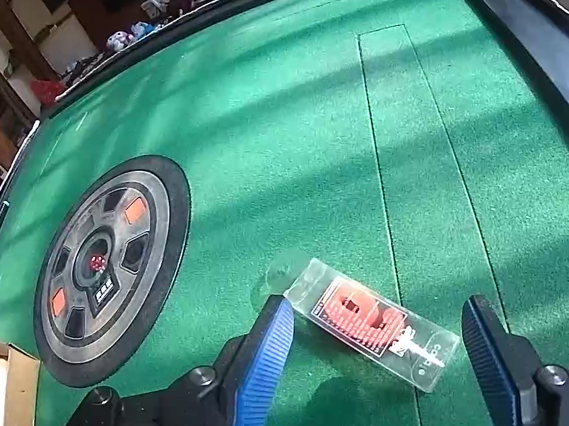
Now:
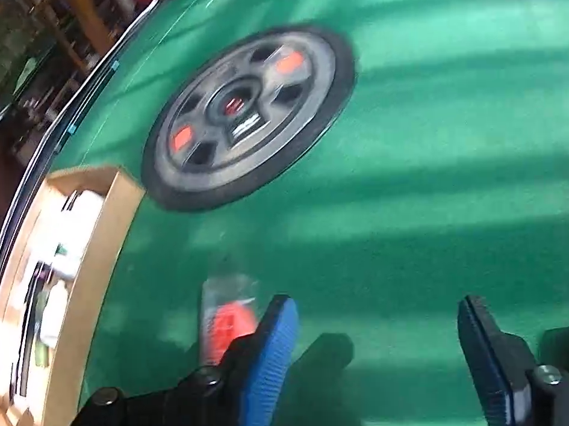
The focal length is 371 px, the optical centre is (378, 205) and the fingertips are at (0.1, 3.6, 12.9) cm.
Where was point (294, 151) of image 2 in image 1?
[144, 323]
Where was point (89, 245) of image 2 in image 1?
[5, 422]
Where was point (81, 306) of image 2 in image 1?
out of view
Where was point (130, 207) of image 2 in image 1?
[31, 378]
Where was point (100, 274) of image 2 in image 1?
out of view
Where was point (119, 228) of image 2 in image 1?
[27, 401]
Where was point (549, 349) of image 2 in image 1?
out of view
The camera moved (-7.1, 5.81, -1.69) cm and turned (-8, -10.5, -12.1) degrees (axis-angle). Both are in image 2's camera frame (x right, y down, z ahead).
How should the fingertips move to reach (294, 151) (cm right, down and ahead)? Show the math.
Same point in image 1: (144, 323)
Lens distortion: too large to triangulate
Estimated depth ≈ 26.3 cm
Right of the camera ≈ -6.1 cm
Down from the camera ≈ -3.9 cm
From the fingertips = (right, down, depth) - fingertips = (-6.1, -3.9, 26.3) - (0.1, 3.6, 12.9) = (-6.2, -7.5, 13.4) cm
Between the fingers? no
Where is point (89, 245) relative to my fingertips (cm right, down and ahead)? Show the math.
Same point in image 1: (5, 422)
Lens distortion: too large to triangulate
Estimated depth ≈ 22.4 cm
Right of the camera ≈ -22.6 cm
Down from the camera ≈ 3.2 cm
From the fingertips = (right, down, depth) - fingertips = (-22.6, 3.2, 22.4) - (0.1, 3.6, 12.9) = (-22.7, -0.4, 9.5) cm
Between the fingers? no
